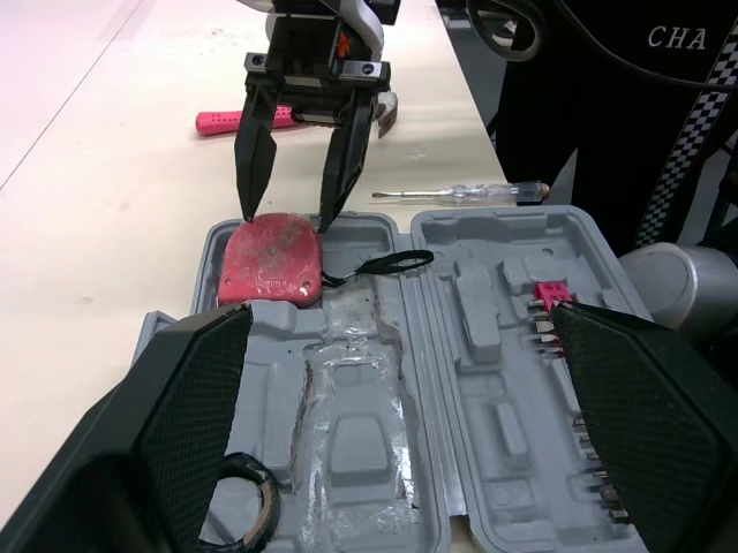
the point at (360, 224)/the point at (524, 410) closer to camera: The point at (524, 410).
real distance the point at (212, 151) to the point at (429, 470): 31.2 cm.
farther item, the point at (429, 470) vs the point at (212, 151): The point at (212, 151).
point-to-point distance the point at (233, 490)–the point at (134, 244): 19.8 cm.
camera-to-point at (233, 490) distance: 19.6 cm.
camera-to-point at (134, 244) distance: 31.5 cm.
